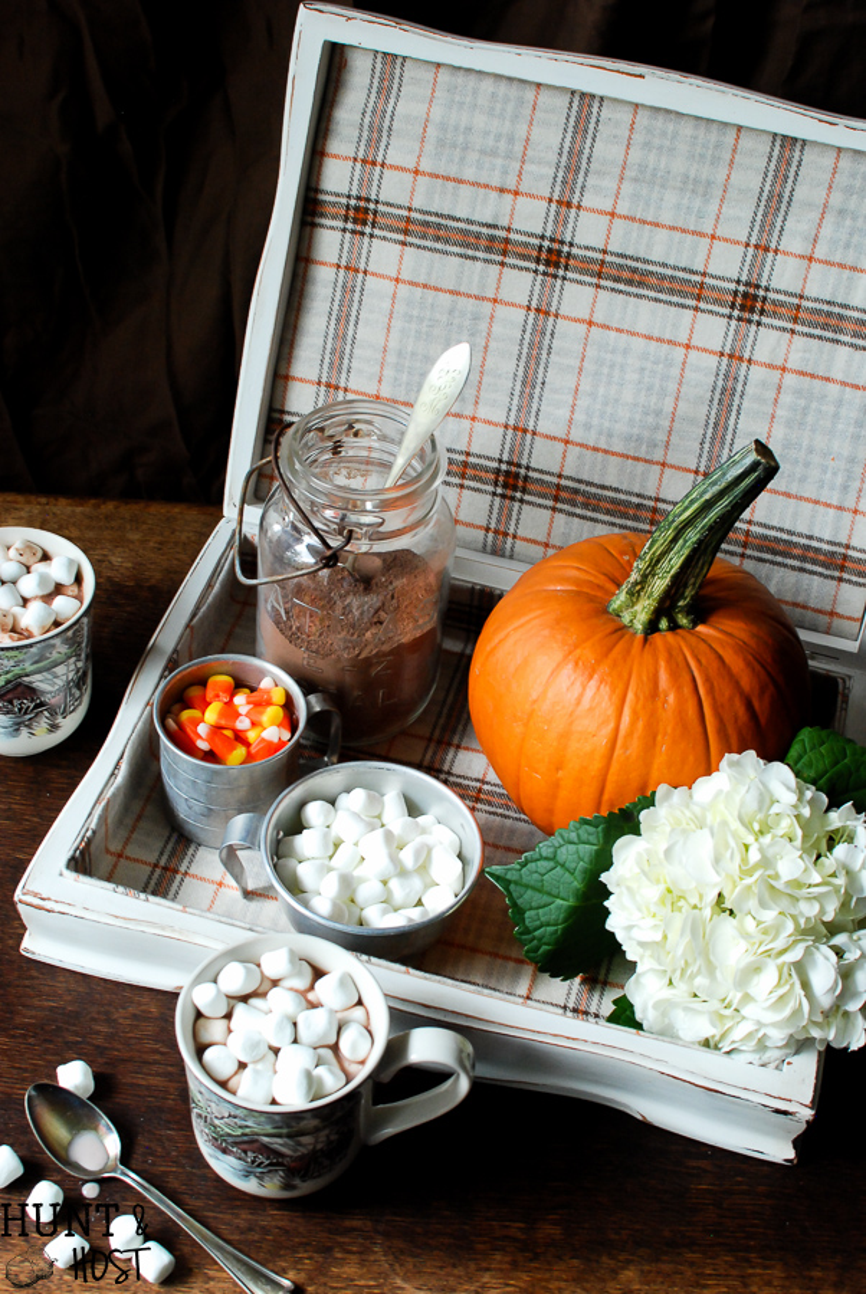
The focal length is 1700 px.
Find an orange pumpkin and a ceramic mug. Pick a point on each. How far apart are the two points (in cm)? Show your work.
Orange pumpkin: pixel (645, 677), depth ≈ 79.8 cm
Ceramic mug: pixel (328, 1119), depth ≈ 68.3 cm
Offset in the image plane ≈ 22.6 cm
Depth offset = 79.8 - 68.3 = 11.5 cm
Straight-line distance = √(offset in the image plane² + depth offset²) = √(22.6² + 11.5²) = 25.4 cm
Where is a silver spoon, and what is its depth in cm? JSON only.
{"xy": [432, 406], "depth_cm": 84.4}
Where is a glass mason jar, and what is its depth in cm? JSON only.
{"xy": [354, 567], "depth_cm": 86.6}
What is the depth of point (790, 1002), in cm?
70.7
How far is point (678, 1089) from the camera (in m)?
0.739
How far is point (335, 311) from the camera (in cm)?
95.2
